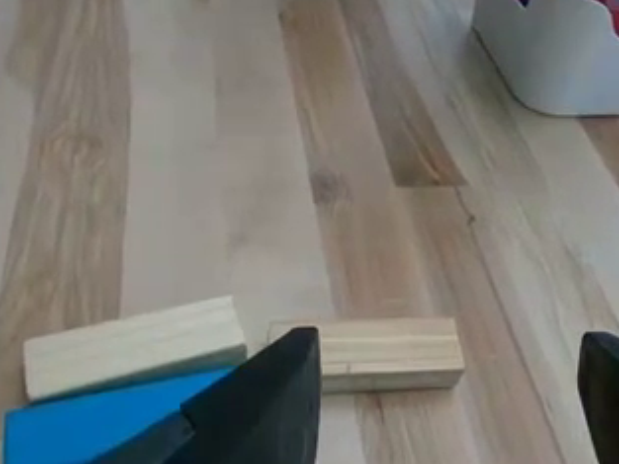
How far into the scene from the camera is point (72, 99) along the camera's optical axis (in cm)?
35.9

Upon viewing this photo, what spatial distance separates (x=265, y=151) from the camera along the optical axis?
343 millimetres

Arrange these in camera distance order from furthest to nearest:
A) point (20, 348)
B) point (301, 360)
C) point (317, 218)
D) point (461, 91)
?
point (461, 91), point (317, 218), point (20, 348), point (301, 360)

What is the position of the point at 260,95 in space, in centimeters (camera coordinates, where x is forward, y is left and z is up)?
(37.4, 2.6, 7.8)

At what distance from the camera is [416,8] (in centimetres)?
45.9

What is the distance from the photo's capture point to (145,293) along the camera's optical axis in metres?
0.28

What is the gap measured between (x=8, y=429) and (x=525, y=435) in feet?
0.60

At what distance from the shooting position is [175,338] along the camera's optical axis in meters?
0.24

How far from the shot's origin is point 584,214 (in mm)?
329

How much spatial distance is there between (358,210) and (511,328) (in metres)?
0.09

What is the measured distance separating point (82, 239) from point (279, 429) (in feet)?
0.76

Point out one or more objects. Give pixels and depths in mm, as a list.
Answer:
- table (52,125): 343 mm

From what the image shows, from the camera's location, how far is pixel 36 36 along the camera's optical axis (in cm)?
39.5

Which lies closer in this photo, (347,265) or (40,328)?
(40,328)

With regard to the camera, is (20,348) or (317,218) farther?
(317,218)

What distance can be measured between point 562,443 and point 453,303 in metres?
0.08

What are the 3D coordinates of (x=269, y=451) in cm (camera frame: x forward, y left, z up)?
(7.9, 0.5, -2.7)

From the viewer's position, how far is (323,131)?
357mm
